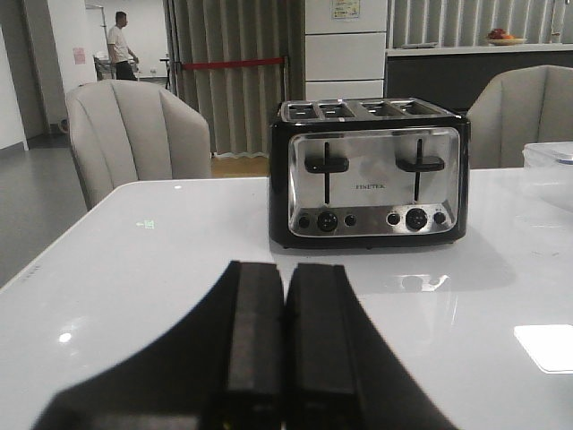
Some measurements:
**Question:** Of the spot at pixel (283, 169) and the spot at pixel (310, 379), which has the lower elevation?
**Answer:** spot at pixel (283, 169)

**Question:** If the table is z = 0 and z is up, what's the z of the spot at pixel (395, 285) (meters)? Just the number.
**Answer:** 0.000

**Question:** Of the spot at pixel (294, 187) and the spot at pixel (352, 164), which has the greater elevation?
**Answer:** spot at pixel (352, 164)

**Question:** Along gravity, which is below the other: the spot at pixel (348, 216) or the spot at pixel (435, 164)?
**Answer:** spot at pixel (348, 216)

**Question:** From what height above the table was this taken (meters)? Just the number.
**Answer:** 0.265

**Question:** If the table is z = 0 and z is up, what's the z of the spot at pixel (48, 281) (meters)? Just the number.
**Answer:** 0.000

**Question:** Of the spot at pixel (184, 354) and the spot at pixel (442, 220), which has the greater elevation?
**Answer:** spot at pixel (184, 354)

